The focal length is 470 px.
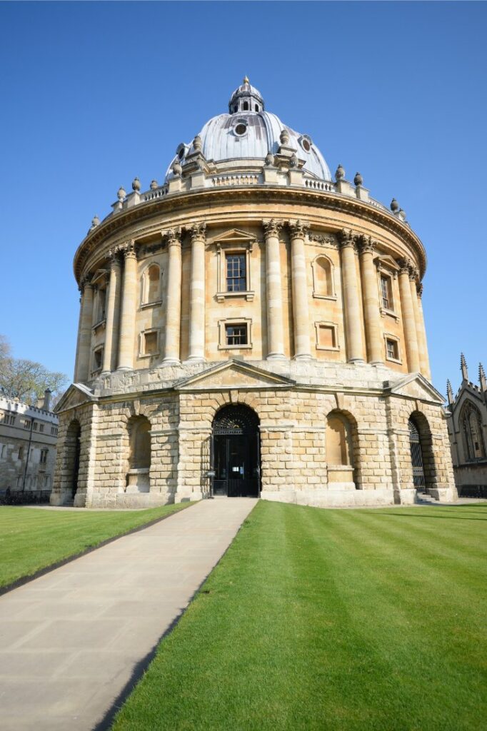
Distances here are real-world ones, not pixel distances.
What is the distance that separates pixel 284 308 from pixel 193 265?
20.3 ft

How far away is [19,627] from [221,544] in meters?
5.27

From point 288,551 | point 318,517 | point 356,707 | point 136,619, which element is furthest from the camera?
point 318,517

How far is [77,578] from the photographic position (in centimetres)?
717

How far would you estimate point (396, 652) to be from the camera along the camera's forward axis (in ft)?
13.7

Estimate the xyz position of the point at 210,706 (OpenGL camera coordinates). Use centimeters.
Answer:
(-23, -237, -326)

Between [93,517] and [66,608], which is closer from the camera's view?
[66,608]

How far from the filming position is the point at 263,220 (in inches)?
1157

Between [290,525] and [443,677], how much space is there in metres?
9.49

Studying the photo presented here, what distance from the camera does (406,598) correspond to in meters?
5.89

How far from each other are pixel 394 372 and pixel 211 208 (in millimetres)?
15750

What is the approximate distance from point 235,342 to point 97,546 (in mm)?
19740

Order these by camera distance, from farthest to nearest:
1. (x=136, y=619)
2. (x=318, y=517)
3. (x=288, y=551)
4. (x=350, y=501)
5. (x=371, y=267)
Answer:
(x=371, y=267), (x=350, y=501), (x=318, y=517), (x=288, y=551), (x=136, y=619)

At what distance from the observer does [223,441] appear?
2634cm

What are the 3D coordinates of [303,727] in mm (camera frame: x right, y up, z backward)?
(388, -2324, -3014)

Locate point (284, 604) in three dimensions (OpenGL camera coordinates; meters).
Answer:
(0.48, -2.82, -5.53)

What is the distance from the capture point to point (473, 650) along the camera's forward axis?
425cm

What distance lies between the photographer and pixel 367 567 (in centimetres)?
771

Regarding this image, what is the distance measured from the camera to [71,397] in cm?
3234

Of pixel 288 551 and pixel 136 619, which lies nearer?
pixel 136 619

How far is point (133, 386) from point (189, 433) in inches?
215

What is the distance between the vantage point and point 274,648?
13.9 ft
